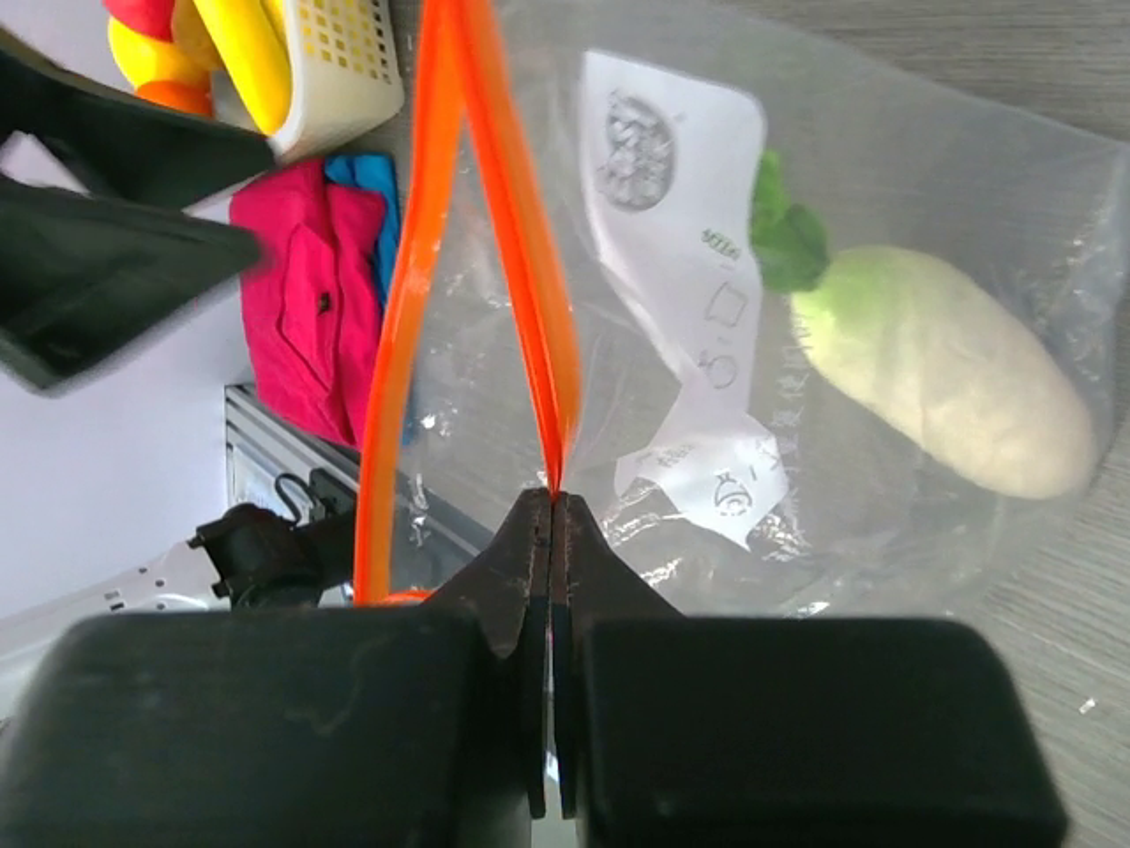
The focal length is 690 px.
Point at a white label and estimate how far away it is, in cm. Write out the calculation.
Pixel: (673, 142)
Opposite edges: (668, 71), (696, 521)
Apparent size = sqrt((696 - 668)^2 + (521 - 71)^2) = 451 px
Physical size: about 24.2 cm
Distance from the camera = focal length * physical size / apparent size = 690 * 24.2 / 451 = 37.0 cm
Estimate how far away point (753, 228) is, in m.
0.340
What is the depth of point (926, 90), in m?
0.282
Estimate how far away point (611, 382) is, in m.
0.421
